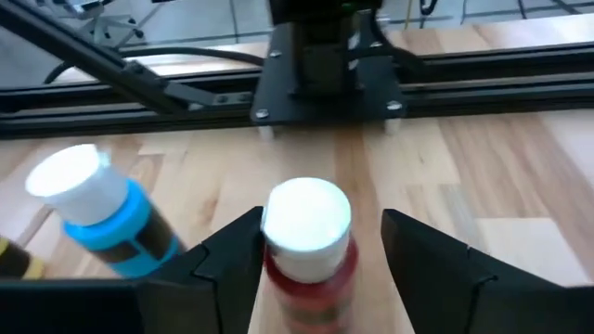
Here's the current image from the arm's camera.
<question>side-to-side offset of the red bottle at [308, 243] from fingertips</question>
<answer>left 0.008 metres</answer>
